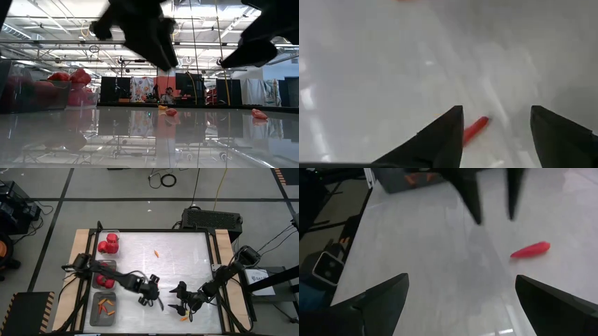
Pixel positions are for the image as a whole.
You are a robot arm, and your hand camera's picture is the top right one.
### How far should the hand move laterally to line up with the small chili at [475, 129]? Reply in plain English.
Centering the tool tip on the small chili at [475, 129] calls for a sideways translation of 1.3 centimetres to the left.

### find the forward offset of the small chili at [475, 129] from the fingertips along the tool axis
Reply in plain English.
In the gripper's forward direction, the gap from the tips to the small chili at [475, 129] measures 6.9 centimetres.

